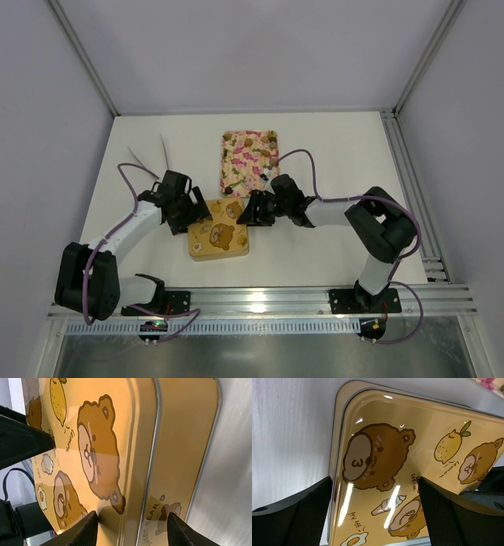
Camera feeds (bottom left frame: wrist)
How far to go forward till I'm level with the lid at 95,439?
Approx. 2.1 cm
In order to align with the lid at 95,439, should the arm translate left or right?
Left
